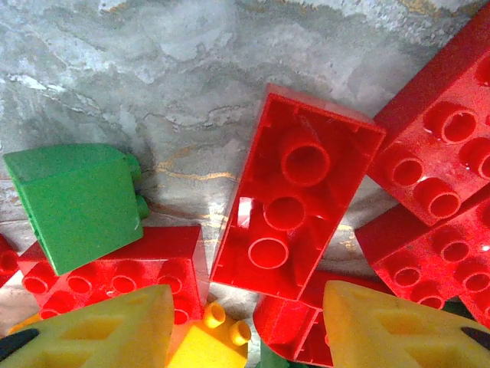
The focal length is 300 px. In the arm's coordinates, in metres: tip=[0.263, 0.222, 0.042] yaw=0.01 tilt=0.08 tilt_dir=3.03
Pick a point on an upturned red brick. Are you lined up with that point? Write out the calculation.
Upturned red brick: pixel (295, 195)
Going straight down, the gripper lands at: (250, 281)
Gap right in the image ≈ 0.013 m
Gap up in the image ≈ 0.032 m
Image right, in the arm's axes = (cos(yaw), sin(yaw)) = (cos(0.01), sin(0.01)) = (1.000, 0.010)
Image up, in the arm's axes = (-sin(yaw), cos(yaw)) = (-0.010, 1.000)
Move = gap right × image right + gap up × image up = 0.013 × (1.000, 0.010) + 0.032 × (-0.010, 1.000) = (0.013, 0.032) m
Target = tip + move = (0.263, 0.222) + (0.013, 0.032) = (0.276, 0.254) m
Distance to move = √(0.013² + 0.032²) = 0.035 m
Lined up (within 0.02 m)? 0.035 ≥ 0.02, so no
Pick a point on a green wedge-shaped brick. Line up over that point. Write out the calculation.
Green wedge-shaped brick: pixel (76, 199)
Going straight down, the gripper lands at: (250, 281)
Gap right in the image ≈ -0.051 m
Gap up in the image ≈ 0.032 m
Image right, in the arm's axes = (cos(yaw), sin(yaw)) = (cos(0.01), sin(0.01)) = (1.000, 0.010)
Image up, in the arm's axes = (-sin(yaw), cos(yaw)) = (-0.010, 1.000)
Move = gap right × image right + gap up × image up = -0.051 × (1.000, 0.010) + 0.032 × (-0.010, 1.000) = (-0.051, 0.031) m
Target = tip + move = (0.263, 0.222) + (-0.051, 0.031) = (0.212, 0.253) m
Distance to move = √((-0.051)² + 0.031²) = 0.060 m
Already lined up (within 0.02 m)? 0.060 ≥ 0.02, so no
